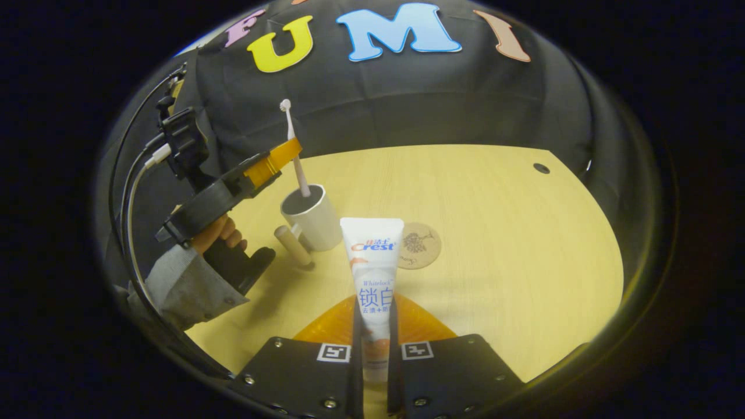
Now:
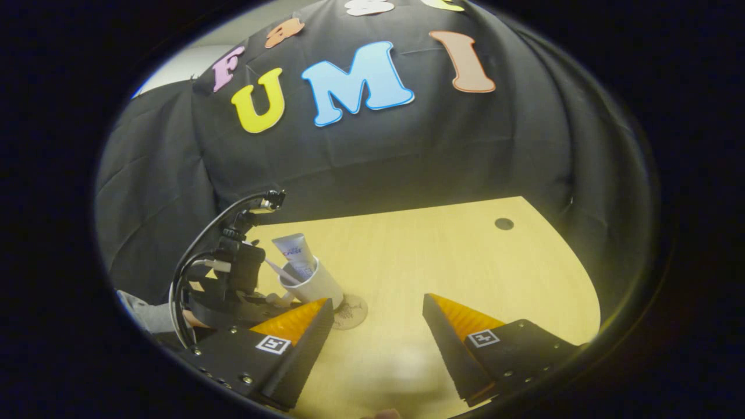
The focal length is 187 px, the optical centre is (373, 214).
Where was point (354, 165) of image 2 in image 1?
[392, 99]
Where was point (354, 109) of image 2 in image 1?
[396, 49]
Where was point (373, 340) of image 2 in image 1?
[456, 270]
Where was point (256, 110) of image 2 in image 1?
[278, 51]
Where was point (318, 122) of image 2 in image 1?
[353, 57]
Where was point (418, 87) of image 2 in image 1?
[464, 42]
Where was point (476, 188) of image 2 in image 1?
[509, 136]
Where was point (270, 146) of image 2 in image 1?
[290, 82]
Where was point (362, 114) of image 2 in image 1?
[406, 54]
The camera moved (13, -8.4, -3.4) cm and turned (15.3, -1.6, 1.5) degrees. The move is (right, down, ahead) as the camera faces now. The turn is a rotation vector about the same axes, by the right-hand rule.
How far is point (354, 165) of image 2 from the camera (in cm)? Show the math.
Same point in image 1: (392, 99)
Lens distortion: too large to triangulate
Estimated depth ≈ 60.9 cm
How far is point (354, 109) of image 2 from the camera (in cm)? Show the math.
Same point in image 1: (396, 49)
Lens distortion: too large to triangulate
Estimated depth ≈ 50.6 cm
